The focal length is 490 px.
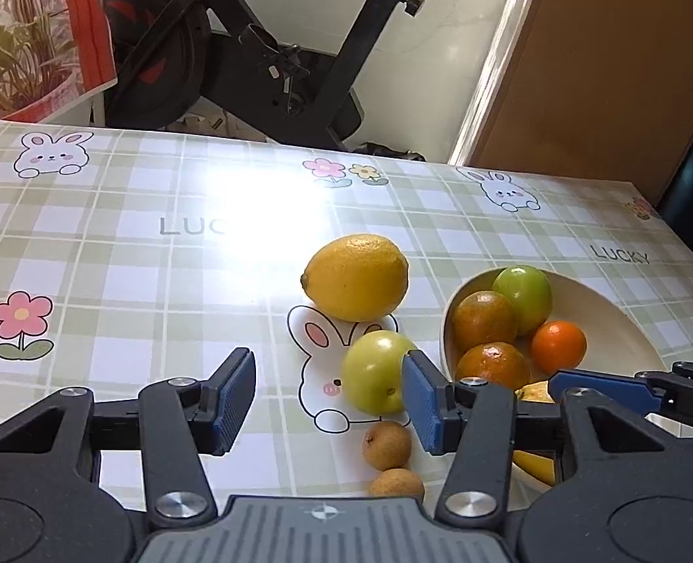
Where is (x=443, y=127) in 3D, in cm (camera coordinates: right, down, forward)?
(26.8, -41.5, 128.3)

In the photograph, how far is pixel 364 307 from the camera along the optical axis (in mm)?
291

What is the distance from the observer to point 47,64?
0.811m

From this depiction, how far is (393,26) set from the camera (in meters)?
1.131

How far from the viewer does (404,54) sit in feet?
3.855

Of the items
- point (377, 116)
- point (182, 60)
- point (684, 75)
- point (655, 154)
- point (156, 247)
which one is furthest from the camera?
point (377, 116)

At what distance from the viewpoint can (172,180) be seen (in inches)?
14.92

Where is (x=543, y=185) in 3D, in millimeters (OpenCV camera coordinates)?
(237, -111, 549)

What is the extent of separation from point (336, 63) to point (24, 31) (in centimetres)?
66.7

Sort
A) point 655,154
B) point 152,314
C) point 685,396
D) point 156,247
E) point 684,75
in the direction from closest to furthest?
1. point 685,396
2. point 152,314
3. point 156,247
4. point 684,75
5. point 655,154

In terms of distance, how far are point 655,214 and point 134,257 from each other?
635mm

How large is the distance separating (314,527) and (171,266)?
0.926 feet

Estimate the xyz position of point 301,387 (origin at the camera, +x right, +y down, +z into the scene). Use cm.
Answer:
(-2.5, 5.9, 27.2)

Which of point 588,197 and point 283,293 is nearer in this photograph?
point 283,293

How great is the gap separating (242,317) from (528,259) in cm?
25.9

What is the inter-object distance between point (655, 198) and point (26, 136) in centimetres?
83.0

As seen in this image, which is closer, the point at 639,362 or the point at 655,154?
the point at 639,362

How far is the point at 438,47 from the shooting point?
1143mm

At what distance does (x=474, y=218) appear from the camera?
0.446 m

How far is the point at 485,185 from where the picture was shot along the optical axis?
504 millimetres

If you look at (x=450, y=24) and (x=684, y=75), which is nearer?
(x=684, y=75)

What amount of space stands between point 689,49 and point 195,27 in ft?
3.205

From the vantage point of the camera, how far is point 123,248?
0.310 m
